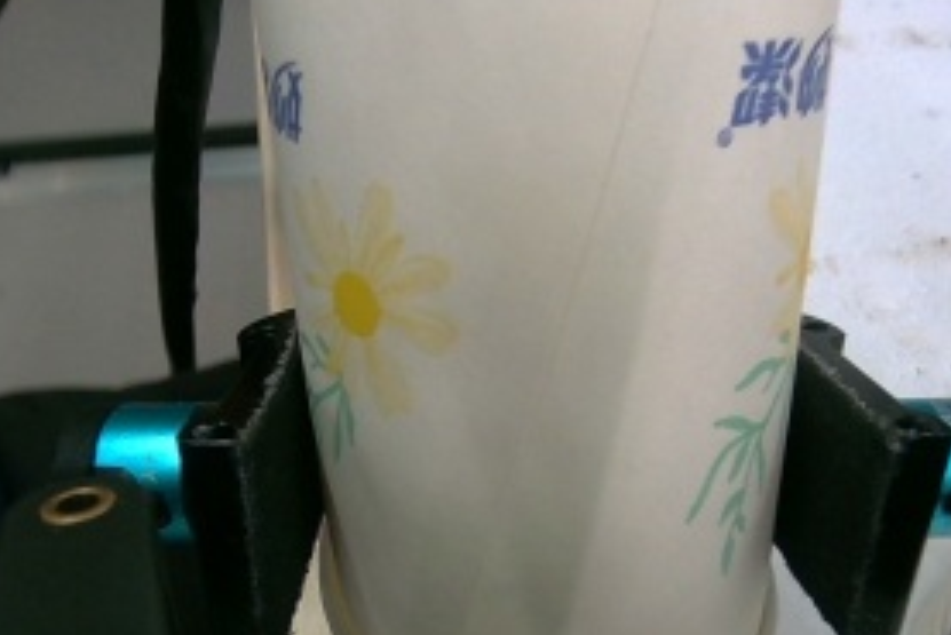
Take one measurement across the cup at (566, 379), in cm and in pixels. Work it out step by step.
Physical size ≈ 5.5 cm
Endpoints: (307, 379), (791, 379)
Size in pixels = 791 - 307 = 484 px
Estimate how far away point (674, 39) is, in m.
0.062
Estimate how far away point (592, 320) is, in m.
0.071
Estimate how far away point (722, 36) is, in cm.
6.3
